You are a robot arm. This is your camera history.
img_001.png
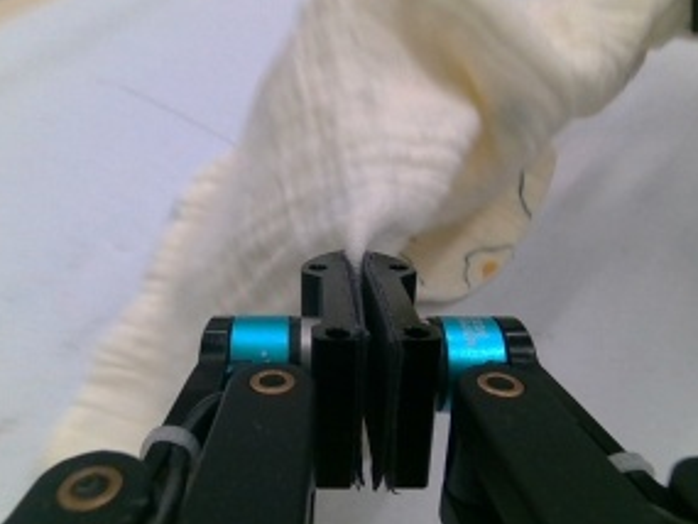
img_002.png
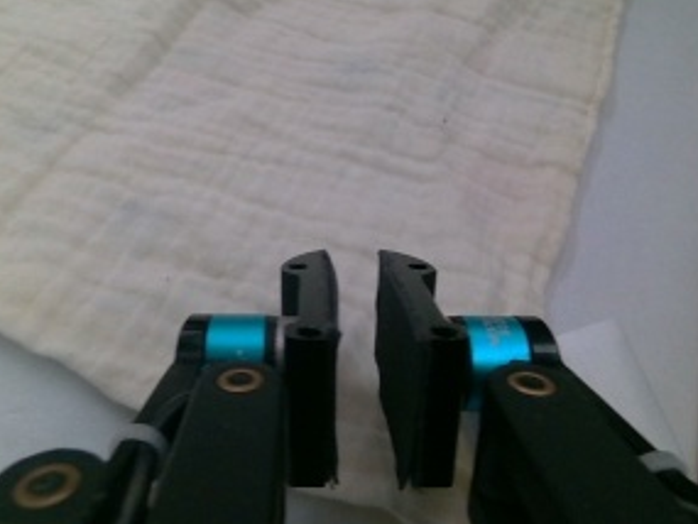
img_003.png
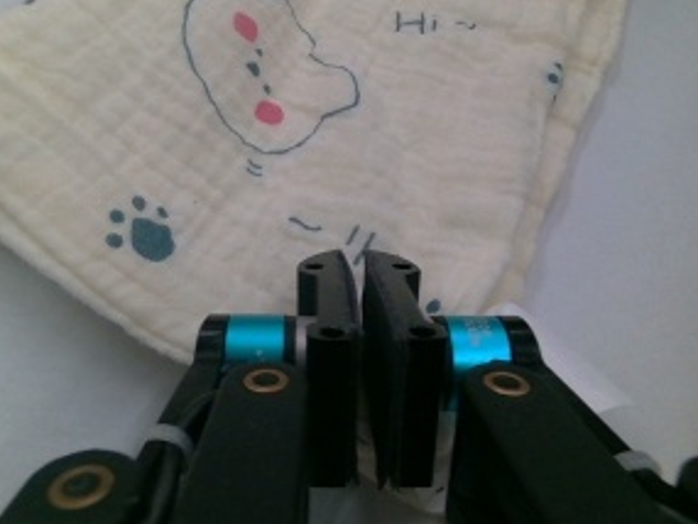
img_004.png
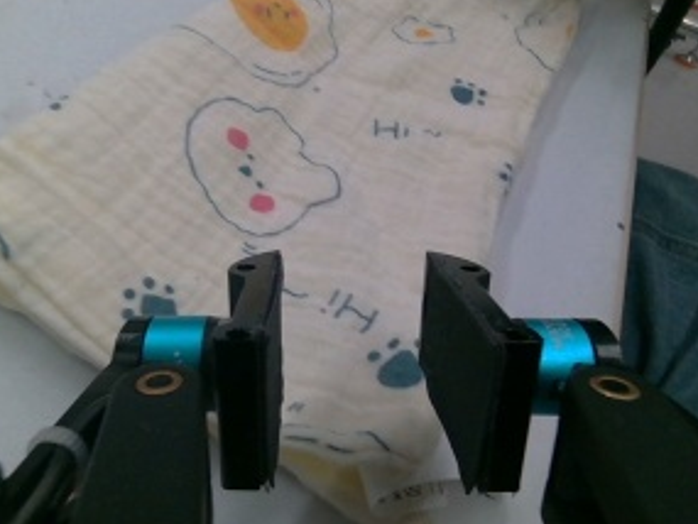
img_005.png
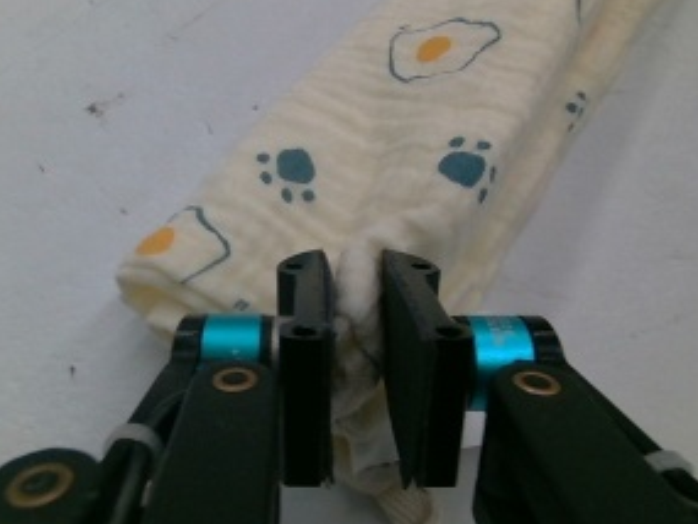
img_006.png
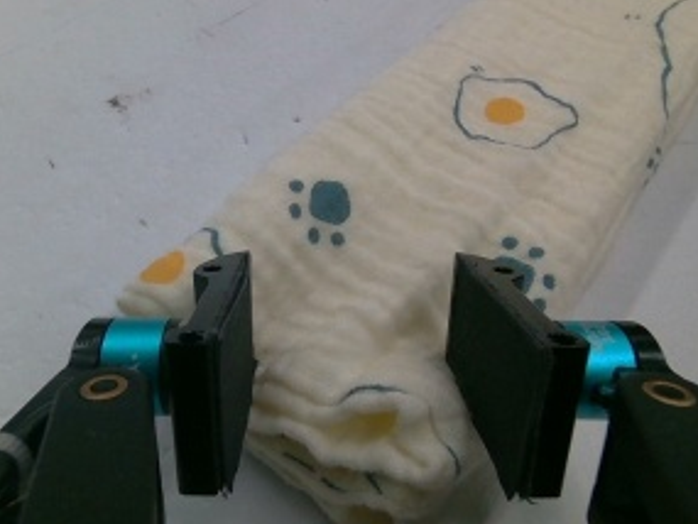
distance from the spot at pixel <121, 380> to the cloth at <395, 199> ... 6.5 cm
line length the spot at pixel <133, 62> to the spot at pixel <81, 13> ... 3.1 cm
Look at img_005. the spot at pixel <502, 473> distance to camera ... 6.7 cm
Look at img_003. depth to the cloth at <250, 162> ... 13.4 cm
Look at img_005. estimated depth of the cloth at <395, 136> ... 13.1 cm
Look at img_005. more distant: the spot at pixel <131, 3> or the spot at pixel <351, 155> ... the spot at pixel <131, 3>
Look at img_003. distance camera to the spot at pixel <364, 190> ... 13.7 cm
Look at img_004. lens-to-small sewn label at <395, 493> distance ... 12.0 cm
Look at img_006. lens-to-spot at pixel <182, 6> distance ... 17.8 cm
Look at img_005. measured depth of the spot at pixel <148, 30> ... 18.9 cm
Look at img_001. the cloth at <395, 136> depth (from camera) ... 15.4 cm
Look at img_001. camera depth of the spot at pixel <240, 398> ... 6.7 cm
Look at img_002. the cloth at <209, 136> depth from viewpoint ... 15.9 cm
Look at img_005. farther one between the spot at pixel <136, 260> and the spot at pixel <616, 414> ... the spot at pixel <136, 260>
